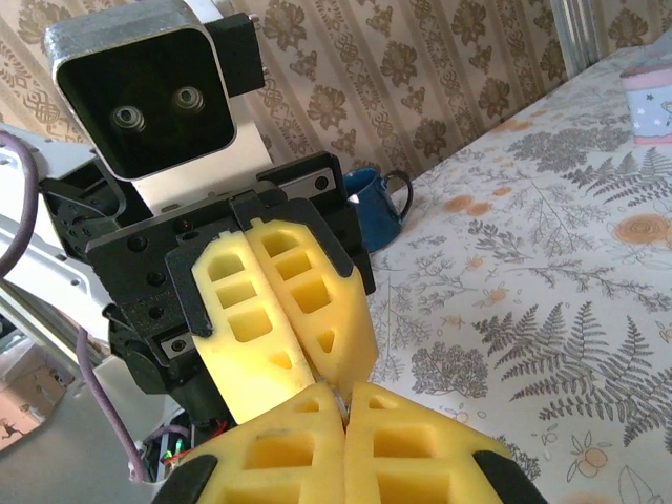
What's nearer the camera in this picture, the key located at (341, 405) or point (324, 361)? key located at (341, 405)
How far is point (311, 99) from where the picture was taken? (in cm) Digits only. 65.4
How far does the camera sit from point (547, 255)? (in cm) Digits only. 37.0
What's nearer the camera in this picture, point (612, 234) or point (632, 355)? point (632, 355)
